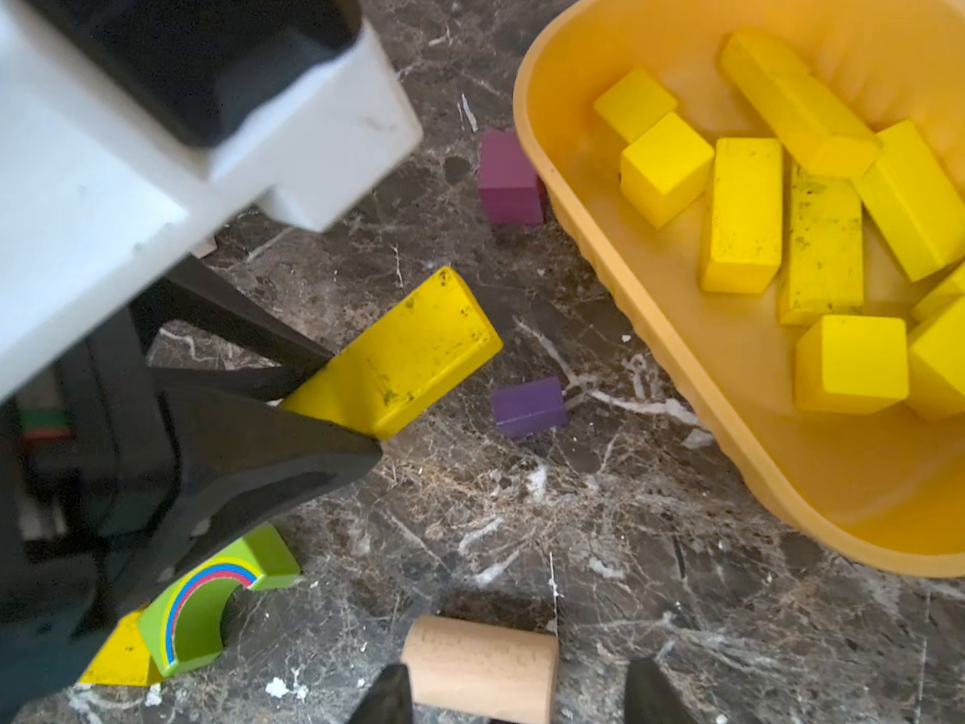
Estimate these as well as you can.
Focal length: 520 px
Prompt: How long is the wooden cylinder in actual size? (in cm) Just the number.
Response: 6.1

